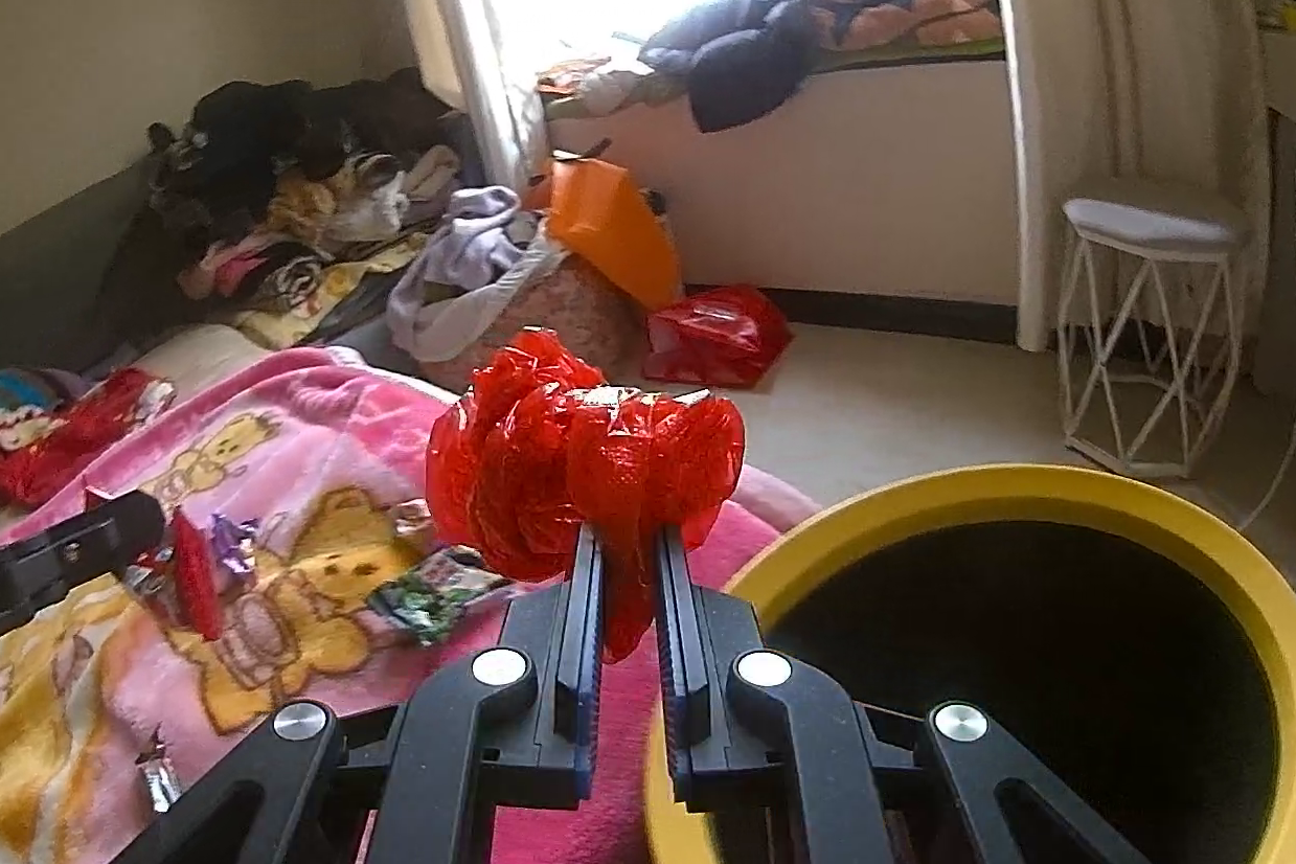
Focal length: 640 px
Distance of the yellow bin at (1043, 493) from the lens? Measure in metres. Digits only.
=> 0.259
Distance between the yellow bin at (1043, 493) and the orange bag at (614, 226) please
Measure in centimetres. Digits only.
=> 138.9
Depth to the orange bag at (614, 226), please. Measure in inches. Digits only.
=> 61.2
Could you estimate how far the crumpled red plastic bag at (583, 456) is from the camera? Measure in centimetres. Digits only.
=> 12.6
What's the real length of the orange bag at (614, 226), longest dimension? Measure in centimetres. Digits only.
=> 42.6
